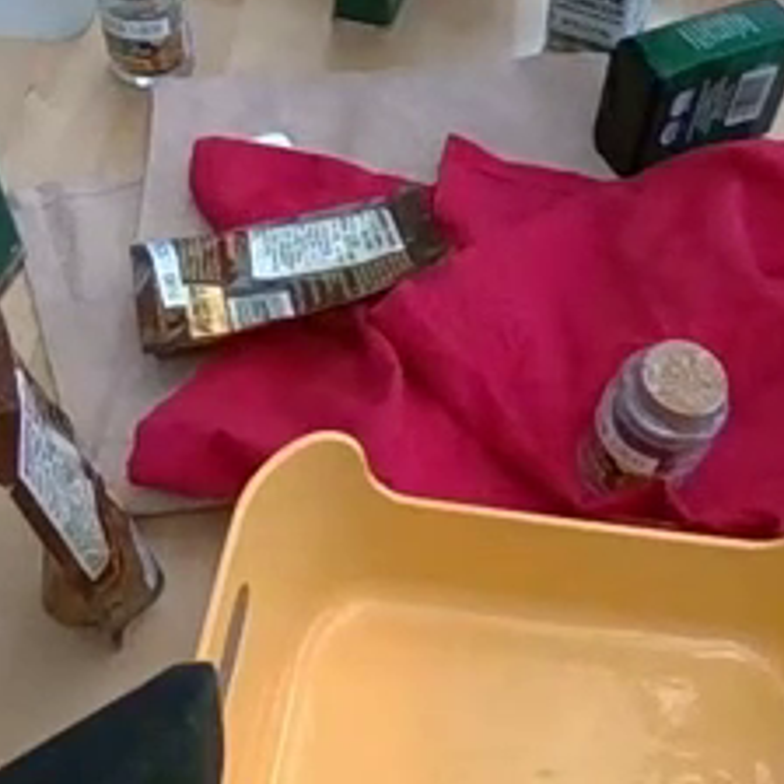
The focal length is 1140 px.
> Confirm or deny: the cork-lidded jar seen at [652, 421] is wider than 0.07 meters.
no
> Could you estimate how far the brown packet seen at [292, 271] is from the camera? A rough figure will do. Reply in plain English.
Looking through the camera, the brown packet seen at [292, 271] is about 0.45 meters away.
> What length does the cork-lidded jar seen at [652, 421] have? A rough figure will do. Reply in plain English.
Based on the photo, the length of the cork-lidded jar seen at [652, 421] is estimated at 0.06 meters.
